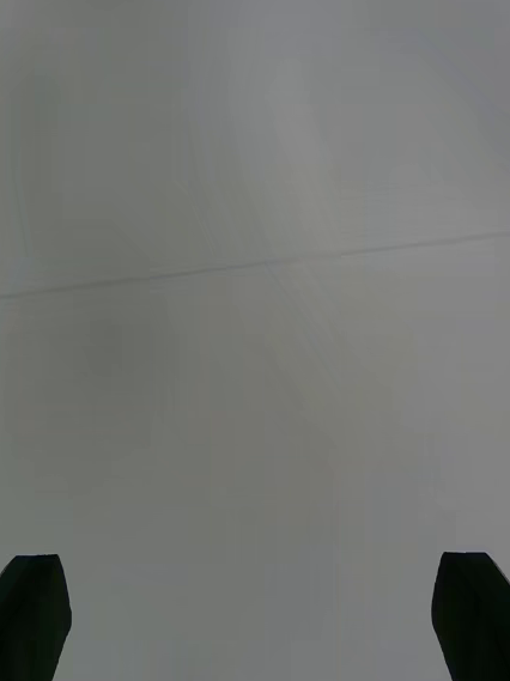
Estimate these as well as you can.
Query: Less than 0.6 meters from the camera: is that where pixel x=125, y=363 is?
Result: Yes
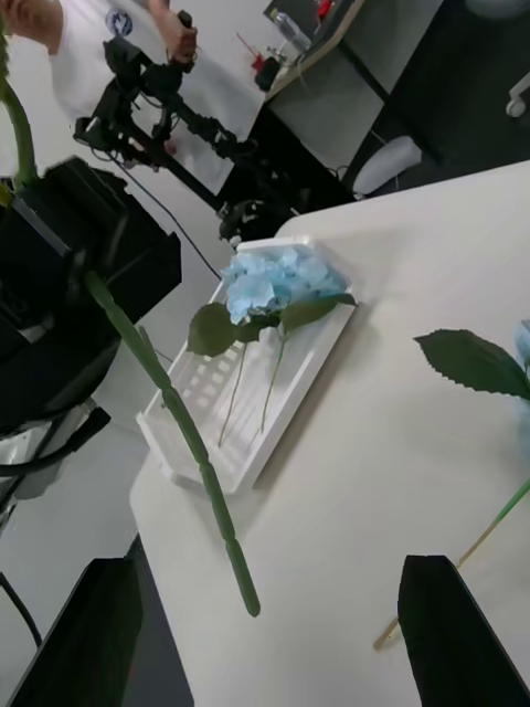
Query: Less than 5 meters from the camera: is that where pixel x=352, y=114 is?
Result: Yes
